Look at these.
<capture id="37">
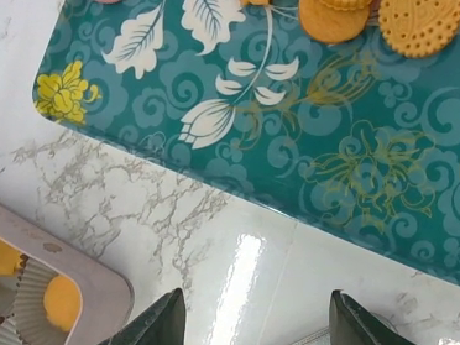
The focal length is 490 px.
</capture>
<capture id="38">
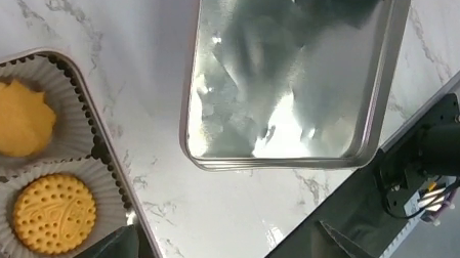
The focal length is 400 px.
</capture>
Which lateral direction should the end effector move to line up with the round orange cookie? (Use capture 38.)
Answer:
left
